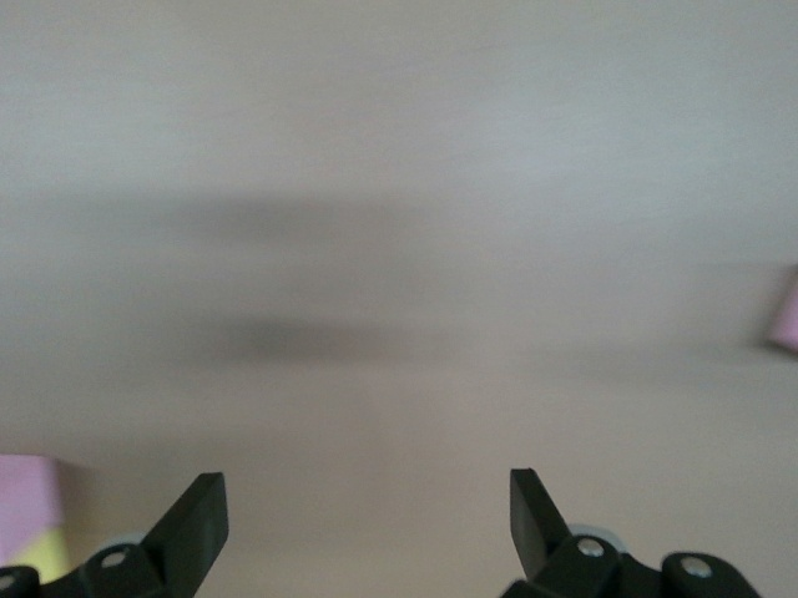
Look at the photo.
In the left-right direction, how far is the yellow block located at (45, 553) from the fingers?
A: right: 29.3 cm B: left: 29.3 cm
B
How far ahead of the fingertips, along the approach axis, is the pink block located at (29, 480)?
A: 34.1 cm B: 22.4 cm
B
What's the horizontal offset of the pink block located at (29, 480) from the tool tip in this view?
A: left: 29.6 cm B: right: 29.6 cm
A
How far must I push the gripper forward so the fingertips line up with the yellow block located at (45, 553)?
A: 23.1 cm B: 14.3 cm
A
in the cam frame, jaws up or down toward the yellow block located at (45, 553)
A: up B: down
B
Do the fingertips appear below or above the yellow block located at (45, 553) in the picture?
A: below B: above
B
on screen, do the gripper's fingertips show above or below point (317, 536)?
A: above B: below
A
